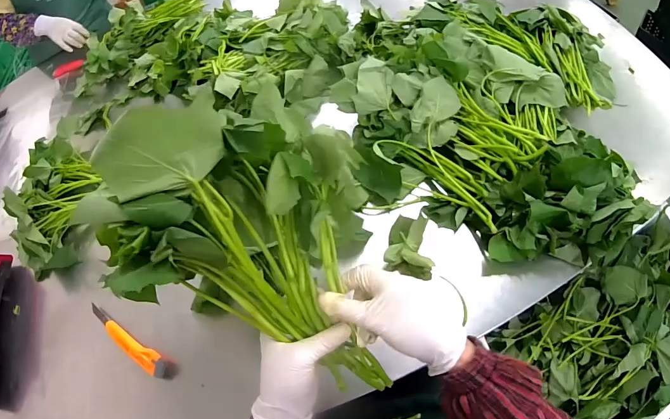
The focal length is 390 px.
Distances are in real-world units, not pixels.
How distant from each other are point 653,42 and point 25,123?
319.4 centimetres

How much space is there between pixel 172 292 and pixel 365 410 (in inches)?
13.76

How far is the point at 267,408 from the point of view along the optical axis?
327mm

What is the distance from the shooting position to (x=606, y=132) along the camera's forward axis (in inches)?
25.99

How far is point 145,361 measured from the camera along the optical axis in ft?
1.625

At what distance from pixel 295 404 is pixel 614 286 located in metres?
0.651

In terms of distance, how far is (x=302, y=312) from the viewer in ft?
1.186

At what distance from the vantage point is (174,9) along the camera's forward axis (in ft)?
2.984

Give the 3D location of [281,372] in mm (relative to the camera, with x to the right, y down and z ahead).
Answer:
(-49, 152, 338)

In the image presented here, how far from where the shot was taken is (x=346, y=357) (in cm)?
37.2

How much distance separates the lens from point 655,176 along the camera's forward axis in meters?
0.583

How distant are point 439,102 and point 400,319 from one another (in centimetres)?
40.3

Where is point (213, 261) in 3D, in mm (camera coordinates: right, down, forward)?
(-99, 43, 307)

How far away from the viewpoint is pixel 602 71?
0.697 m

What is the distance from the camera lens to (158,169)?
0.963 feet

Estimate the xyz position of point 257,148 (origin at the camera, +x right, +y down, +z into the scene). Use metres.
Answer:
(-0.066, -0.051, 0.323)
